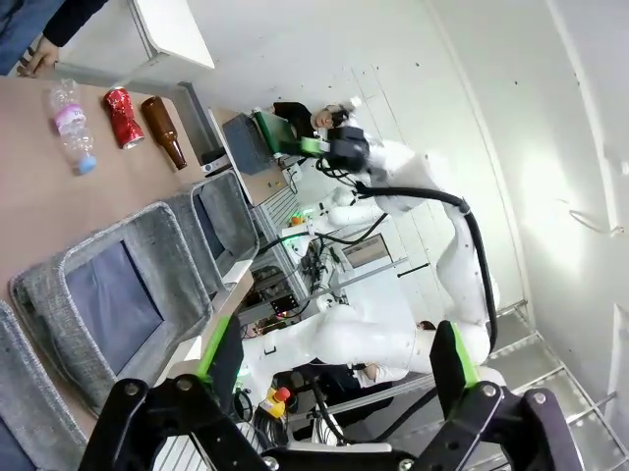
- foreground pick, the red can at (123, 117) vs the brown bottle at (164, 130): the red can
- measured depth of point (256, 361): 0.89 metres
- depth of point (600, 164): 1.47 metres
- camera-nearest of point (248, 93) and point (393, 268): point (393, 268)
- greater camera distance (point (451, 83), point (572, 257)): point (451, 83)
